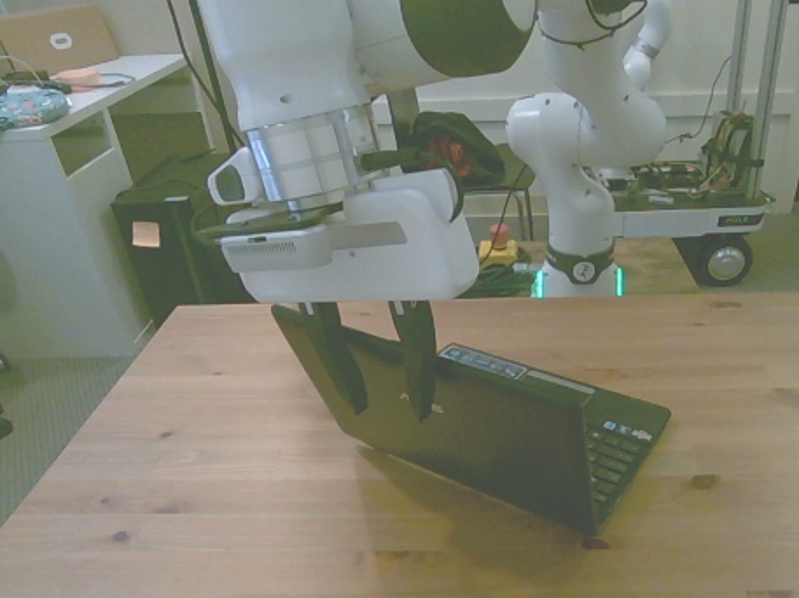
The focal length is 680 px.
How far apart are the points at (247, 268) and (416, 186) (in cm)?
17.6
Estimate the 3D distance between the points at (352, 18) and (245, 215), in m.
0.149
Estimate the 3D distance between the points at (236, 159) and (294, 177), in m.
0.055
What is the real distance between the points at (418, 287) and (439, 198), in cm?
5.8
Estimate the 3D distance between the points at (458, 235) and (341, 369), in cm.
16.5
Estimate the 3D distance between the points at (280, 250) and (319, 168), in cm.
9.2
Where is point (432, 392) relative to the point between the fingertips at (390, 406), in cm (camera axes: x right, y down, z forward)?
3.4, -1.3, -2.9
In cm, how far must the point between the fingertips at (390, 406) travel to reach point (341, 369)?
4.8
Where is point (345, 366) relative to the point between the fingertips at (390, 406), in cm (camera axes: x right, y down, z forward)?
-3.6, -3.1, 0.6
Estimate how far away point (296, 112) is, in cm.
40.3
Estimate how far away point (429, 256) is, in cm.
41.9
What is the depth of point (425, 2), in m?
0.410
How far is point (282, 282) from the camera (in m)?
0.498
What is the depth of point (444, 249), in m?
0.413
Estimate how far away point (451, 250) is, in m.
0.416
